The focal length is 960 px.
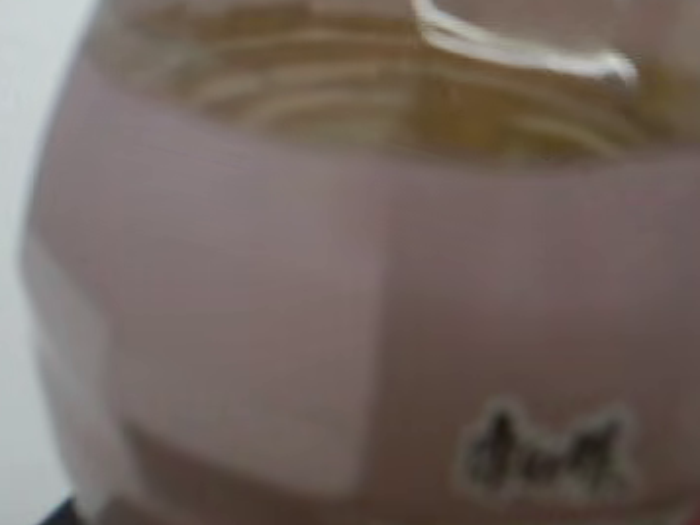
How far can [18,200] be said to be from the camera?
358mm

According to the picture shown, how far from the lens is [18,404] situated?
0.877ft

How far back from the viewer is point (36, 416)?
0.870 ft

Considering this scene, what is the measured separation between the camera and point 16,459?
249 millimetres
